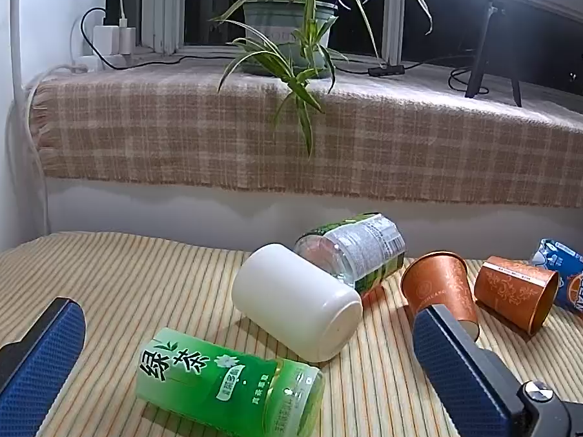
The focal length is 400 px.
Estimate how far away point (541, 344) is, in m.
0.303
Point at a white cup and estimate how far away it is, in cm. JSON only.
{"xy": [295, 301], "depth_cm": 29.8}
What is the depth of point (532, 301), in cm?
29.9
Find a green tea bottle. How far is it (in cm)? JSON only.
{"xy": [266, 403], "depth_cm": 20.6}
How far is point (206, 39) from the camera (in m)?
1.194
